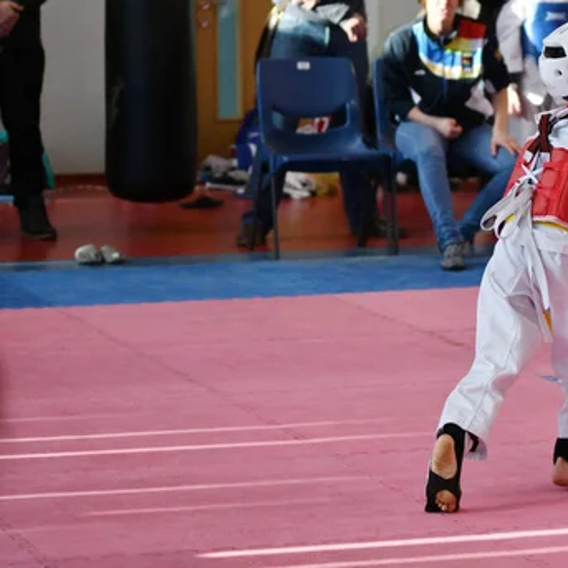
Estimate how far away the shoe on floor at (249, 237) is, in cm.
1842.2
